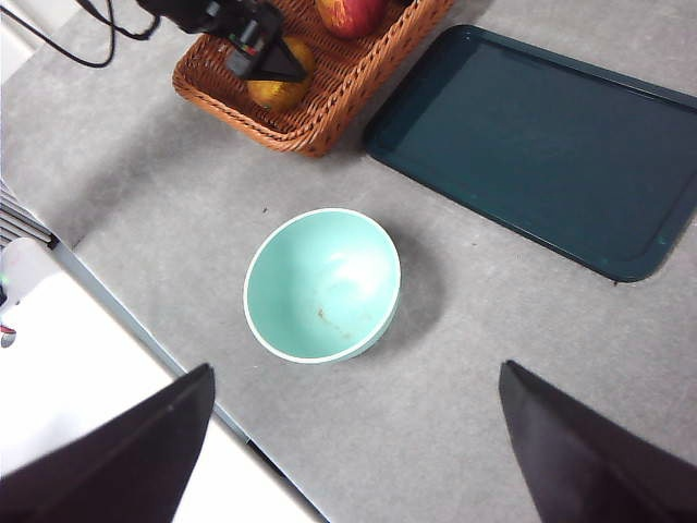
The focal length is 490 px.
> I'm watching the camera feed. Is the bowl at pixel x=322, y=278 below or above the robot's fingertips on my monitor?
Above
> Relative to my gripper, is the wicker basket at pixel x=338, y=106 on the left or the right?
Left
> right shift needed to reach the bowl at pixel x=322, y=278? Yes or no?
No
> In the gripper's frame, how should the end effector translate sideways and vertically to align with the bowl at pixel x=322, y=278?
0.029m to the left, then 0.091m down
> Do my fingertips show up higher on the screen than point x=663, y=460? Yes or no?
Yes
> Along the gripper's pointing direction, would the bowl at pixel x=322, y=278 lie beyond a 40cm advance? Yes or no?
No
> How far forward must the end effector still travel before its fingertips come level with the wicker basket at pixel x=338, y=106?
0.327m
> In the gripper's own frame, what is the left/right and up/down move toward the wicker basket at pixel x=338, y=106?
0.016m to the left, then 0.043m up
